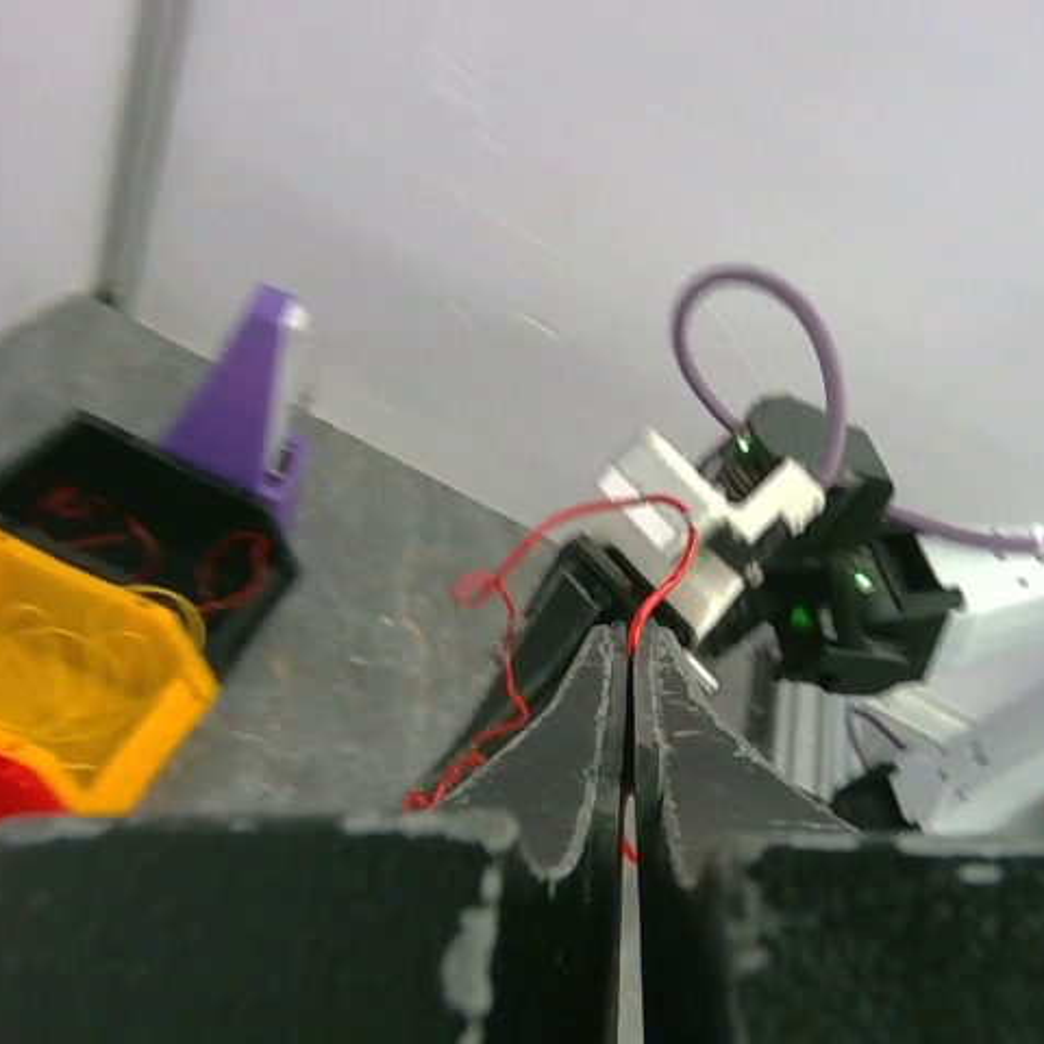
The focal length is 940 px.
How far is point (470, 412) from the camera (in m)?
0.895
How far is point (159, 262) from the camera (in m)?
0.863
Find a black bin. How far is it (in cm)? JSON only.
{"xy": [125, 512], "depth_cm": 66.6}
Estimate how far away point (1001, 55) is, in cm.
65.6
